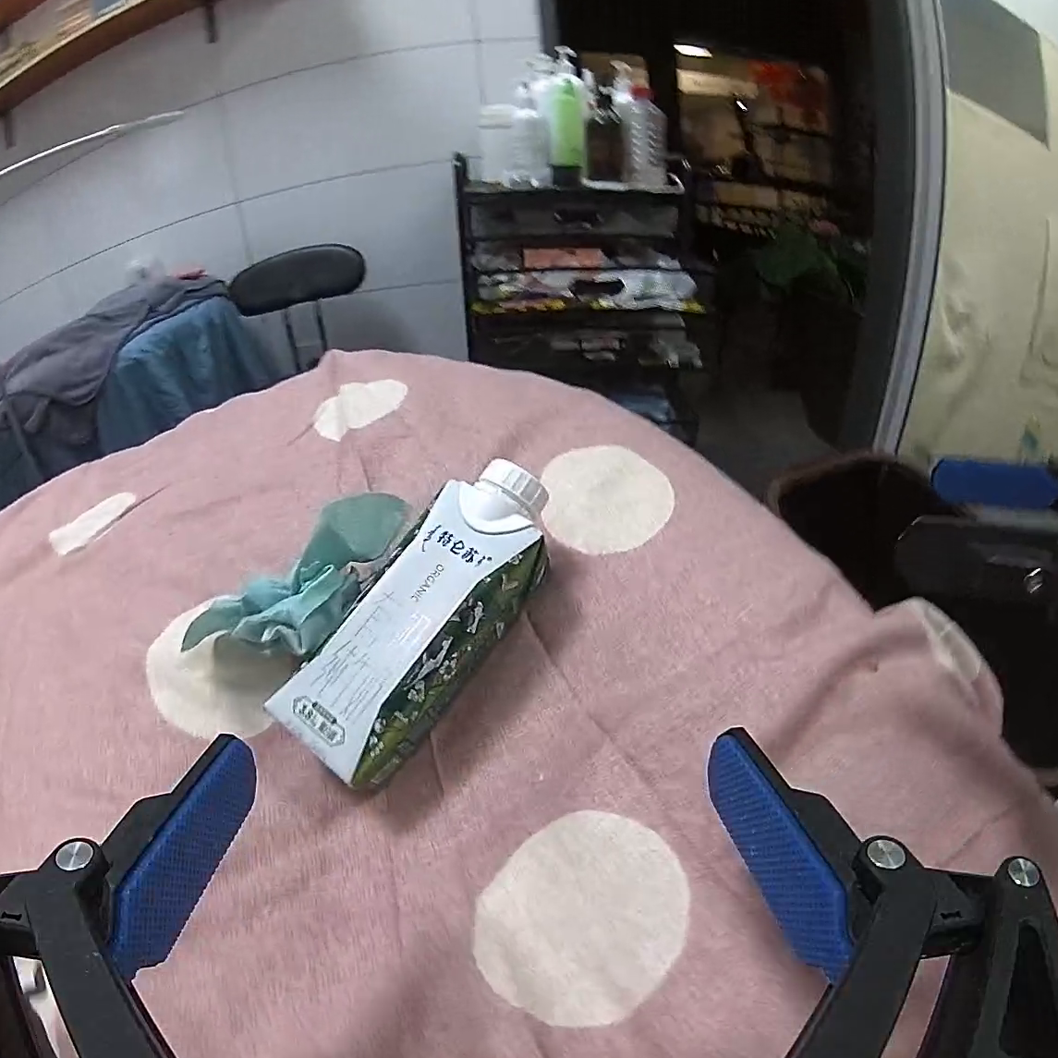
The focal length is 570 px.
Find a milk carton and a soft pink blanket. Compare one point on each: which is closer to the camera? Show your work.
Milk carton: at (421, 631), depth ≈ 19.1 cm
Soft pink blanket: at (389, 927), depth ≈ 15.0 cm
Compare the depths: 15.0 < 19.1
Closer to the camera: soft pink blanket
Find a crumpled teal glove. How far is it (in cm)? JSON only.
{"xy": [306, 580], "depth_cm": 20.0}
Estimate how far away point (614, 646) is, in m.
0.212
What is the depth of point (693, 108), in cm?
279.5
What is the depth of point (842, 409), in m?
1.675
